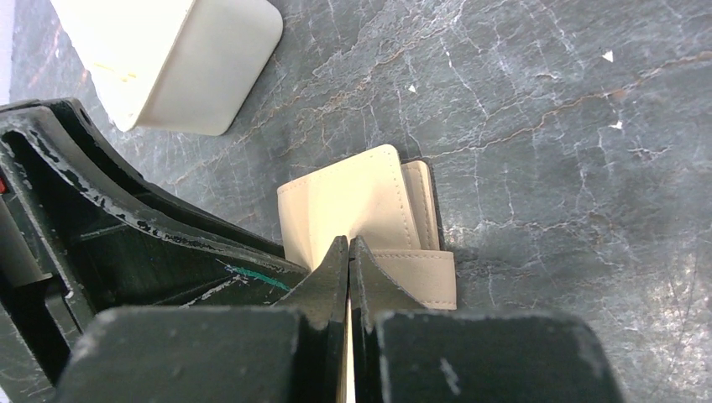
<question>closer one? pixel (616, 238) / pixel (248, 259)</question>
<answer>Pixel (616, 238)</answer>
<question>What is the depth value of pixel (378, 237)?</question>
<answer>~15.5cm</answer>
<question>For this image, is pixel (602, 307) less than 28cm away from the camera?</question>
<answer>Yes</answer>
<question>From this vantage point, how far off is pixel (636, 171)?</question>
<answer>~11.6cm</answer>
